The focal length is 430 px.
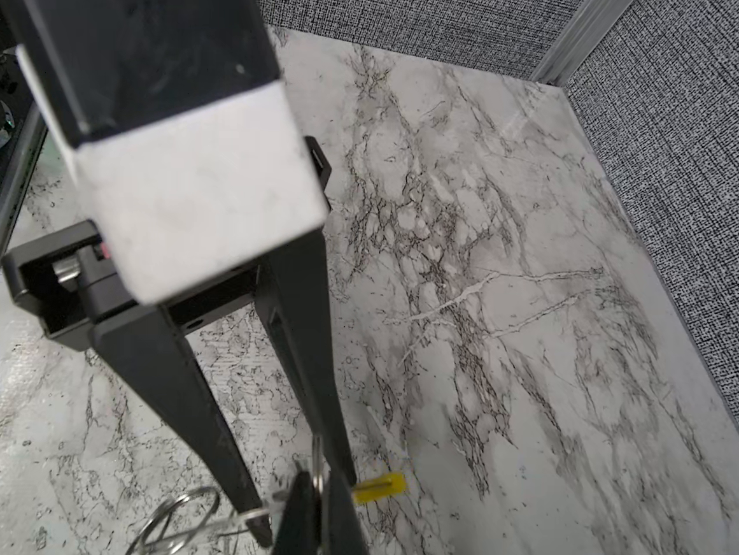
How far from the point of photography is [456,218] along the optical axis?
0.506 meters

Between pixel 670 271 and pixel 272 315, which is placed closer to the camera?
pixel 272 315

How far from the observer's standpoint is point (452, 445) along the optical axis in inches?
14.84

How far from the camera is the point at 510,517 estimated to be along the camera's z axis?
36.7cm

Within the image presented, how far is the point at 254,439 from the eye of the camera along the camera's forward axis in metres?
0.319

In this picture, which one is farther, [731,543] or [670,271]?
[670,271]

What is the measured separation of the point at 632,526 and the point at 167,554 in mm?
377

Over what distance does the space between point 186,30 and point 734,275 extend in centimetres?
66.5

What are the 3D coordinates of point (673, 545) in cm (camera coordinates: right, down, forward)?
(25.5, 21.3, 41.0)

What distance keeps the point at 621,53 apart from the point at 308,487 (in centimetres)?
79.0

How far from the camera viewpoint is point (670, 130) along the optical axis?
615 millimetres

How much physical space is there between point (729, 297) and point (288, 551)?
643 mm

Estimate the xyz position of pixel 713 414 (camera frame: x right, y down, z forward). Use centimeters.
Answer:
(35.5, 13.2, 50.0)

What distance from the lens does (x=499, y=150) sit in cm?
59.8

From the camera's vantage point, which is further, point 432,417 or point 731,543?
point 731,543

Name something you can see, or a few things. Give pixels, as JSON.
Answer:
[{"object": "yellow sleeve", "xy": [380, 487]}]

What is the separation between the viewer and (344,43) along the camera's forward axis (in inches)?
23.44

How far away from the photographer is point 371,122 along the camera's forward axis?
0.537 meters
